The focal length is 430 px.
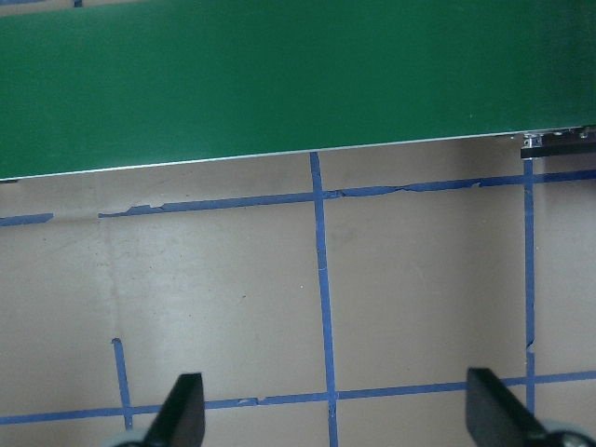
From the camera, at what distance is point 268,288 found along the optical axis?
50.1cm

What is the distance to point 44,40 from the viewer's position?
40.0 cm

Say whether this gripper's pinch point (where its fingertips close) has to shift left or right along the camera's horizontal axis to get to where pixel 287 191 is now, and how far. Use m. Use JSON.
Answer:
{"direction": "left", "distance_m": 0.026}

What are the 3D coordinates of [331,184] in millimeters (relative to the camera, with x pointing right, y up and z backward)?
(36, 43, -485)

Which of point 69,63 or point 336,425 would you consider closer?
point 69,63

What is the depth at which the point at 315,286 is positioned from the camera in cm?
50.0

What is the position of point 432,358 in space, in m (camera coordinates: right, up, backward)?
(0.157, -0.159, -0.512)

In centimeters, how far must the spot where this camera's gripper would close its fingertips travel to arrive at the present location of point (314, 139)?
28.2

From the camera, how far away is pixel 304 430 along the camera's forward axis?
20.62 inches

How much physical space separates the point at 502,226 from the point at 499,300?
86mm

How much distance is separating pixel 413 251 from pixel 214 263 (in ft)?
0.75

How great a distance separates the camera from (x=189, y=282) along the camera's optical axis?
0.50 m

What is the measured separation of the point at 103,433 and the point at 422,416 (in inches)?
15.20

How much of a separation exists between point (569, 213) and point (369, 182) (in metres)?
0.23

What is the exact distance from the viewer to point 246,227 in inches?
19.35

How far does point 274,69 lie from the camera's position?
0.40 m

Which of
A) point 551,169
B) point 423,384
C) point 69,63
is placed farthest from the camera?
point 423,384

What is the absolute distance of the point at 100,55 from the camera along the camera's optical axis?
40.1 cm

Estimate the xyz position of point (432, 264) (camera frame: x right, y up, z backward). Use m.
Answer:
(0.152, -0.046, -0.497)

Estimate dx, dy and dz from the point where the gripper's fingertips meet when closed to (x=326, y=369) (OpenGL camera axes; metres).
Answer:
(0.020, -0.115, -0.353)

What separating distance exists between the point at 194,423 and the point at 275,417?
425mm

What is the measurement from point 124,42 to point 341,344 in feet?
1.28

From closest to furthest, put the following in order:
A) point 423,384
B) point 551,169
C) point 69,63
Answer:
point 69,63 < point 551,169 < point 423,384

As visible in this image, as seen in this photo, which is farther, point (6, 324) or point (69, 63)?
point (6, 324)

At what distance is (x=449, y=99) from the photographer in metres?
0.40

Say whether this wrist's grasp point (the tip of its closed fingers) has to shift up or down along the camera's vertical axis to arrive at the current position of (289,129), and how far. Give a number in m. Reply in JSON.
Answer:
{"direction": "up", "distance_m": 0.146}
